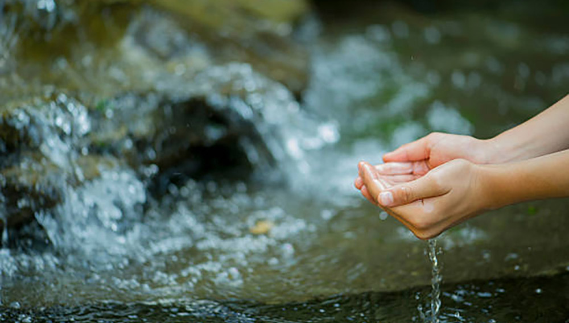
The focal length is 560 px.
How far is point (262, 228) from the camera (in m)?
3.123
